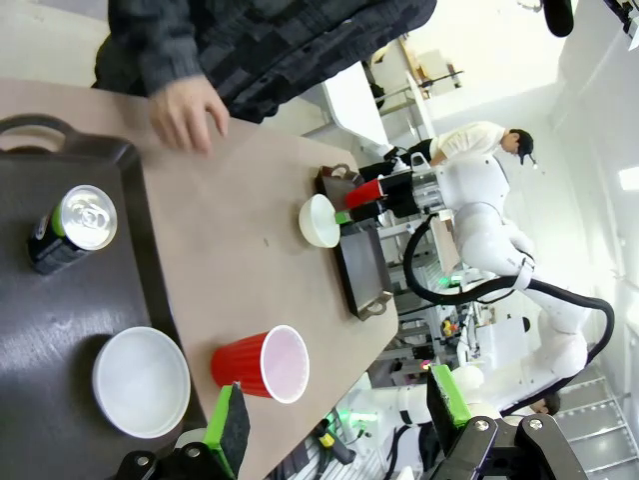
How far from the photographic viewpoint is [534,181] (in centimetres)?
406.0

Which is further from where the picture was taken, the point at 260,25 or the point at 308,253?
the point at 308,253

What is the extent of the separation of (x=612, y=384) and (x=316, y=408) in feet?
15.340

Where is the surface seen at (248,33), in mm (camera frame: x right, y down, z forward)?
(-108, -324, 483)

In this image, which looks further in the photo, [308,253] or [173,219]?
[308,253]

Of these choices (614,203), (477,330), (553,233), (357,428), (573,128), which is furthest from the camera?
(553,233)

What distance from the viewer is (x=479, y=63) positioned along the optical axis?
148.66 inches

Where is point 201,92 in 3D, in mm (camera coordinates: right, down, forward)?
(-146, -190, 407)

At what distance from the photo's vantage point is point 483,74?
148.64 inches

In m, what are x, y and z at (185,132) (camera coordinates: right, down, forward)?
(-0.163, -0.138, 0.407)

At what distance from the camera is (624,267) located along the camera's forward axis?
285.8 centimetres

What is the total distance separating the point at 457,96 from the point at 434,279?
2651 millimetres

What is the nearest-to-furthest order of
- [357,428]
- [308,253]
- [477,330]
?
[308,253] → [357,428] → [477,330]

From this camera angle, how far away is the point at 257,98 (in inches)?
24.27

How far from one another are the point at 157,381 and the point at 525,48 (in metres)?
4.737

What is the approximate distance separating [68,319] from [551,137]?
5060 mm

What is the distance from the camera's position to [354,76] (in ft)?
5.000

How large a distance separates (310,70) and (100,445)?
63.0 cm

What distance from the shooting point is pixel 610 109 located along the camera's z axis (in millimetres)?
2442

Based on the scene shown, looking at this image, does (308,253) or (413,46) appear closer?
(308,253)

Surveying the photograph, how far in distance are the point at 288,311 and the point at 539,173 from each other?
4.568 meters

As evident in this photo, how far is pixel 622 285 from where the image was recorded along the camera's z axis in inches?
115.17

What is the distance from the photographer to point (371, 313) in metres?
0.914
